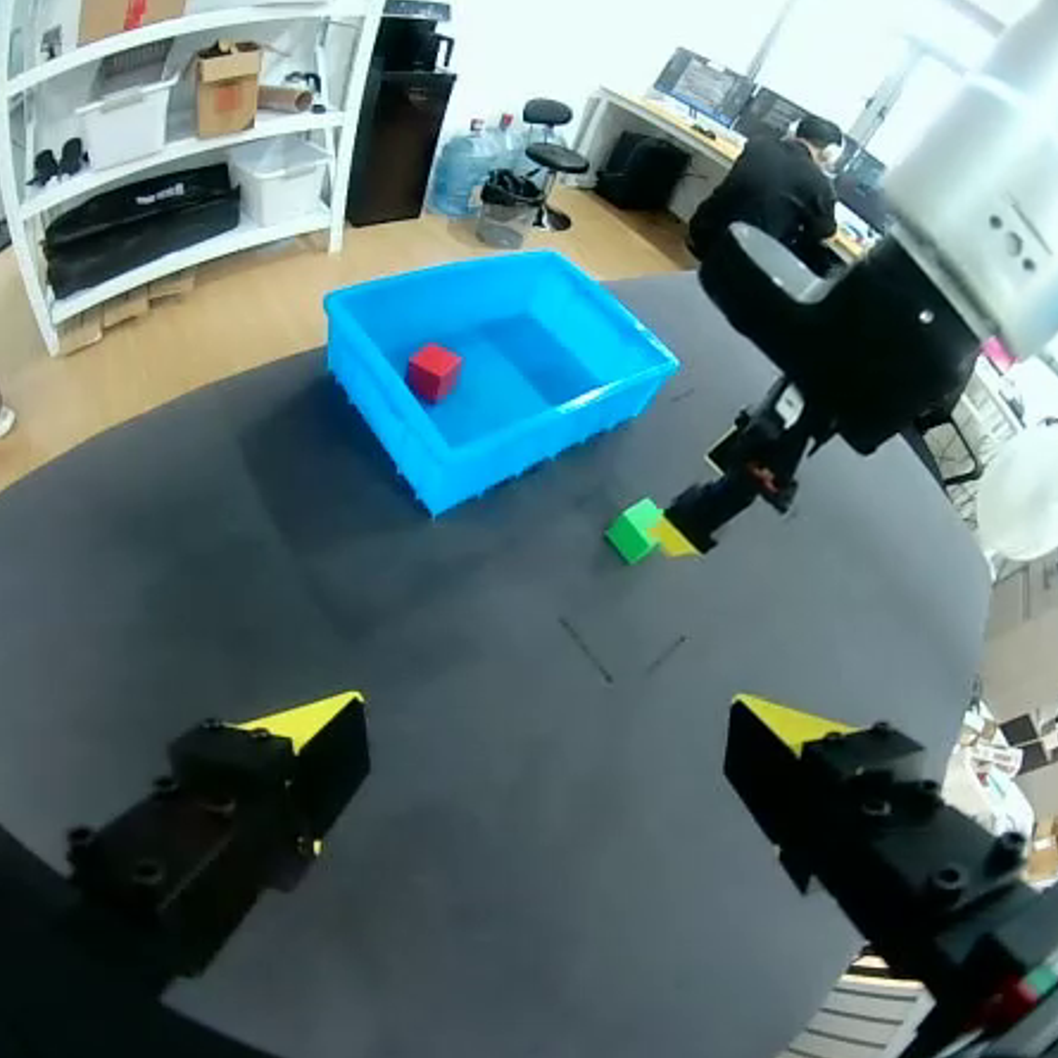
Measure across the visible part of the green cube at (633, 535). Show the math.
Actual span: about 4.1 cm
Endpoints: (618, 551), (660, 509)
Span in the image = sqrt((660 - 618)^2 + (551 - 509)^2) = 59 px
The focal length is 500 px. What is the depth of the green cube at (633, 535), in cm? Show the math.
Depth = focal length * actual span / span in the image = 500 * 4.1 / 59 = 34.7 cm
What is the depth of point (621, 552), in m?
0.352
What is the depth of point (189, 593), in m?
0.240
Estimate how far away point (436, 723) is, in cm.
25.5
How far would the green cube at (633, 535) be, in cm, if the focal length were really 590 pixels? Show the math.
Depth = focal length * actual span / span in the image = 590 * 4.1 / 59 = 41.0 cm
